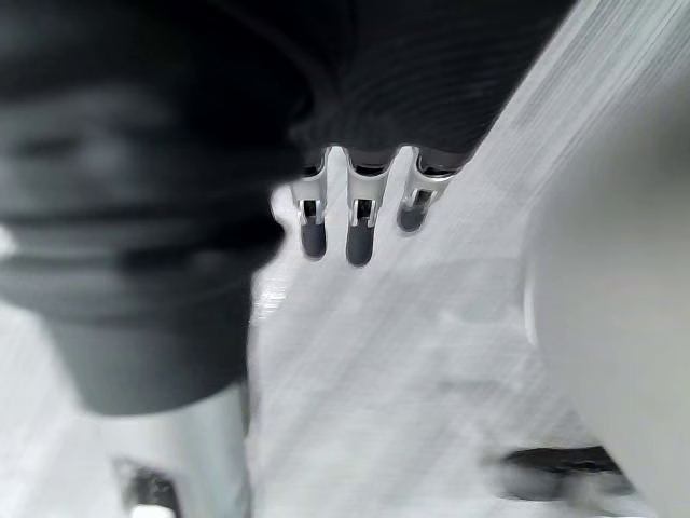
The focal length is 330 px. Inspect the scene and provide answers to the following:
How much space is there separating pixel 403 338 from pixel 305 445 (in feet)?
0.861

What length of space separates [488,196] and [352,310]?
28.2cm

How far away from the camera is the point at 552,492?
442 mm

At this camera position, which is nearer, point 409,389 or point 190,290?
point 190,290

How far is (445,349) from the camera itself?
0.501 meters

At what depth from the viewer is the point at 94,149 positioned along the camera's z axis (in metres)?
0.037

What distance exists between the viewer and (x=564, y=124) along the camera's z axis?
1.529 ft

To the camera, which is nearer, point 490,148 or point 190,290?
point 190,290

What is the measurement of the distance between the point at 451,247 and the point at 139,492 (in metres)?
0.493

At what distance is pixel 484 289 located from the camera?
486 millimetres

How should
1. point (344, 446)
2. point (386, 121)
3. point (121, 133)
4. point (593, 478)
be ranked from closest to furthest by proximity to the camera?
1. point (121, 133)
2. point (386, 121)
3. point (593, 478)
4. point (344, 446)

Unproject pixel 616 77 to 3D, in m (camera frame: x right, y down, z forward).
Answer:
(0.395, -0.277, 0.448)

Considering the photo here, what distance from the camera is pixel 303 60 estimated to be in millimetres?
47

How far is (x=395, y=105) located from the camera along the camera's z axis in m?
0.064

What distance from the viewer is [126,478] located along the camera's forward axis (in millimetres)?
85

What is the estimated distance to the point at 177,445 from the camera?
0.077 m

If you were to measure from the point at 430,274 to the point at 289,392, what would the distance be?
330mm

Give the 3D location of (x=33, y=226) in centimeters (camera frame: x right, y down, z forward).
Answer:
(-3.8, -0.6, 4.0)

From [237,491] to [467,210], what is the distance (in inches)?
19.55

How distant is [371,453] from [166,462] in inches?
20.60

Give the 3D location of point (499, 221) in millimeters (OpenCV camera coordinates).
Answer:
(245, -77, 485)

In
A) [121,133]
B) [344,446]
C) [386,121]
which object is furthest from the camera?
[344,446]

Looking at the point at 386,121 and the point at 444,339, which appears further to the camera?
the point at 444,339
